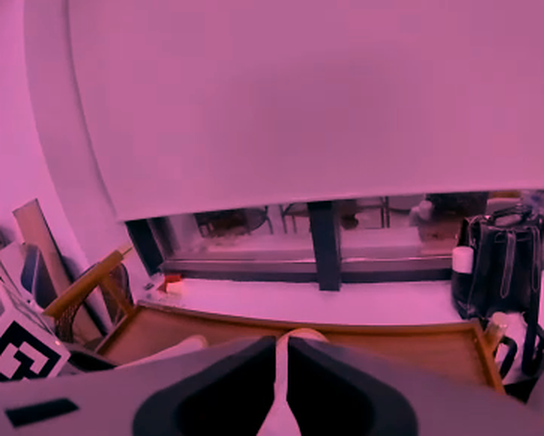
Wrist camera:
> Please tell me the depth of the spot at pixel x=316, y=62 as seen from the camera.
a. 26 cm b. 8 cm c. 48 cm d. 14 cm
c
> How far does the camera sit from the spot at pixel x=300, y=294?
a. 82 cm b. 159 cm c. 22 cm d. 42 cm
a
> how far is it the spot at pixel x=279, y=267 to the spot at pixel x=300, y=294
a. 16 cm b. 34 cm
a
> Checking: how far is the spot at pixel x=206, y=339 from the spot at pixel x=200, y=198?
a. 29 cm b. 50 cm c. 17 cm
b
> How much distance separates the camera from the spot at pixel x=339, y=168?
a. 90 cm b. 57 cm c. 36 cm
b
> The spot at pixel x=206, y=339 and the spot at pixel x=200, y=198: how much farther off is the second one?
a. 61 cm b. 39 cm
b
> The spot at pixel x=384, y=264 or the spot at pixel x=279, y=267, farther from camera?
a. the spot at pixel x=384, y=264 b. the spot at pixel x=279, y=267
b
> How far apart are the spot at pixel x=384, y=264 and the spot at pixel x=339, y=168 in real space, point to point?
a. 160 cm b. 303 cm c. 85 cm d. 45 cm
d
